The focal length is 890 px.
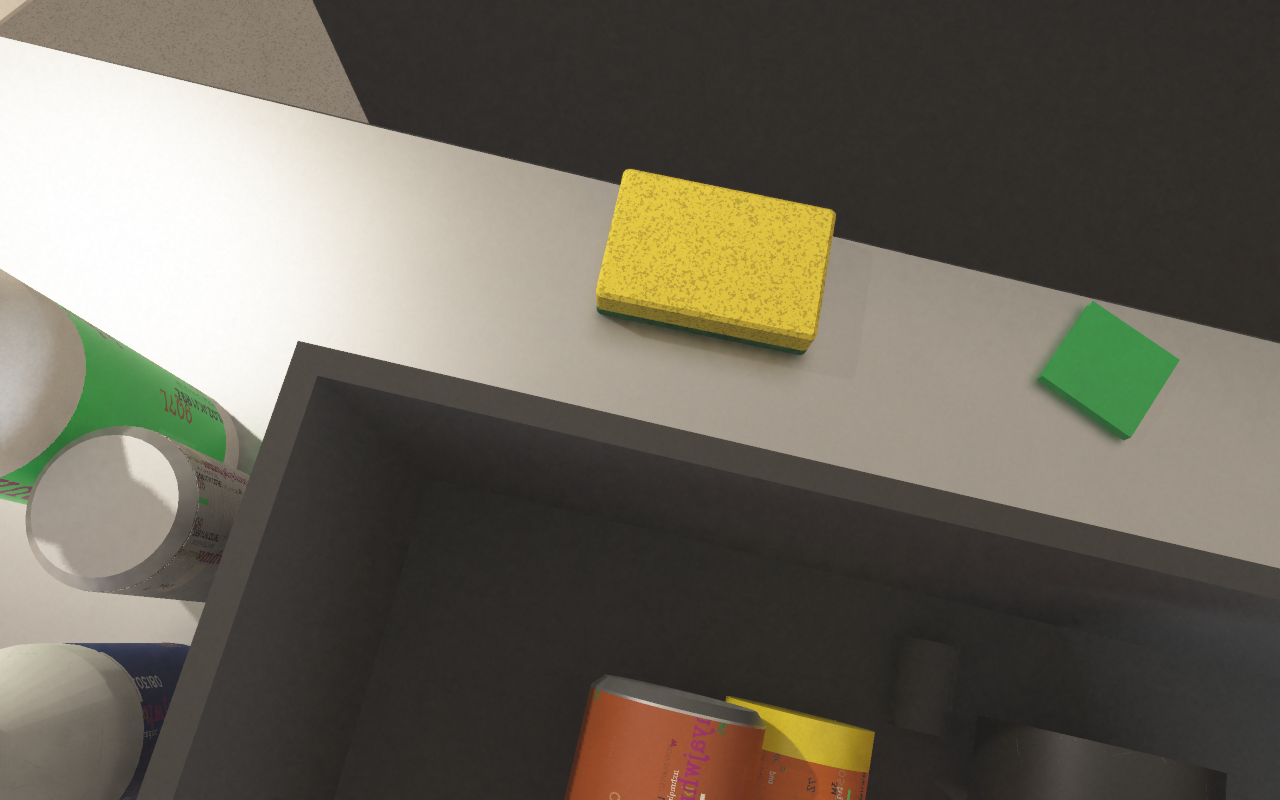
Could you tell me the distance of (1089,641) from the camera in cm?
40.8

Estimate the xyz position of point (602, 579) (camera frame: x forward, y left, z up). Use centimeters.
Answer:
(40.8, 1.7, -8.2)

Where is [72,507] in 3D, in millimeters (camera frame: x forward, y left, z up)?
(279, 177, -34)

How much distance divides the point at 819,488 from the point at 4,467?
25.3 centimetres

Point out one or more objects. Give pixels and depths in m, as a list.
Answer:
- tile [1108, 370]: 0.439 m

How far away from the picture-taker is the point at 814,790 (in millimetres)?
331

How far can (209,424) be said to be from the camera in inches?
15.37

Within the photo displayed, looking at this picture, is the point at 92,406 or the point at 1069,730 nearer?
the point at 92,406

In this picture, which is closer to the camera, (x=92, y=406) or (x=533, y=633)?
(x=92, y=406)

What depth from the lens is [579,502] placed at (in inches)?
14.99

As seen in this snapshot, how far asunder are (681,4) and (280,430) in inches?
23.49

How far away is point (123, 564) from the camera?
27.5 centimetres

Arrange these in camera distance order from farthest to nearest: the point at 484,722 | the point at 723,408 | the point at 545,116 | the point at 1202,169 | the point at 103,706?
the point at 545,116 → the point at 1202,169 → the point at 723,408 → the point at 484,722 → the point at 103,706

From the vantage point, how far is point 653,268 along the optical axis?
1.390 feet

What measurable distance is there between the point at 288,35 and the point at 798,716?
1.414 m

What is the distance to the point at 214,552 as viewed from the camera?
0.998 feet

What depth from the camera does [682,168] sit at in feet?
3.188

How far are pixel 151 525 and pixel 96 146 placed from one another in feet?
0.911
